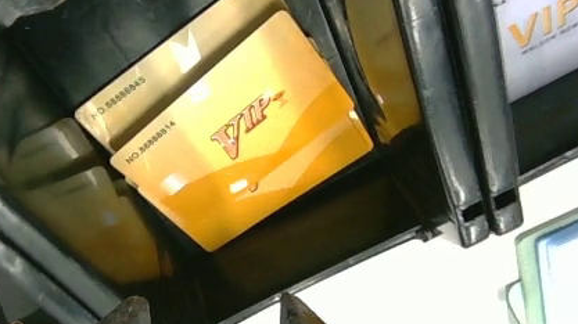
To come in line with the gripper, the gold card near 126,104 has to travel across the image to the right.
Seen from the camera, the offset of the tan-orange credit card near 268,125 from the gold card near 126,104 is 5.4 cm right, 0.5 cm down and 1.1 cm forward.
